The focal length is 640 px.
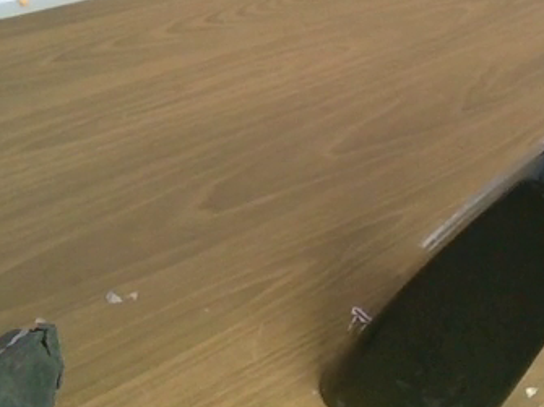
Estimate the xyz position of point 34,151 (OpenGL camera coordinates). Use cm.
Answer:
(-15.7, 3.6, -44.4)

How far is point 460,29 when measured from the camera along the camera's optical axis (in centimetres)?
59.4

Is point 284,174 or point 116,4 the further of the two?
point 116,4

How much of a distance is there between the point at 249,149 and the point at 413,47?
0.204 metres

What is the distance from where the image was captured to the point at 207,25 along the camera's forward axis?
21.31 inches

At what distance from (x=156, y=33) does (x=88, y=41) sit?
0.175 feet

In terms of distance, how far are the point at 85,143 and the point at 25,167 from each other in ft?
0.135

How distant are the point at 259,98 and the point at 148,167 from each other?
10.8 cm

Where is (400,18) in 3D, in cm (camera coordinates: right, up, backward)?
(12.3, 17.7, -58.9)

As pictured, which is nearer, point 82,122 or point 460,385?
point 460,385

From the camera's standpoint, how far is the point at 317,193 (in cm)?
45.8

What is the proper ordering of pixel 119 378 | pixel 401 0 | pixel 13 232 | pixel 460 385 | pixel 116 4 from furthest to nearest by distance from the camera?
pixel 401 0 > pixel 116 4 > pixel 13 232 > pixel 119 378 > pixel 460 385

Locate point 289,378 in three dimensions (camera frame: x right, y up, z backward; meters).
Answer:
(0.011, -0.100, -0.381)

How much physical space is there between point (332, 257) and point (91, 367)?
159 millimetres

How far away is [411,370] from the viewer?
304 millimetres

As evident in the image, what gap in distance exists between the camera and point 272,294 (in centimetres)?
41.0

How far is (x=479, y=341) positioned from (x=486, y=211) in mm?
62

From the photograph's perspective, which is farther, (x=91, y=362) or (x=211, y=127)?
(x=211, y=127)

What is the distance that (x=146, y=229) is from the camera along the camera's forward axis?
1.388 feet

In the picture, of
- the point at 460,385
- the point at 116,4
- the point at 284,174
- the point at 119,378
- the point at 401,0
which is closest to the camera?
the point at 460,385

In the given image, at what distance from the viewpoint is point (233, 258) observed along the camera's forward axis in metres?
0.420

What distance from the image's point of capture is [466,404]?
29.6 cm

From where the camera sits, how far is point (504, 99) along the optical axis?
54.6 cm
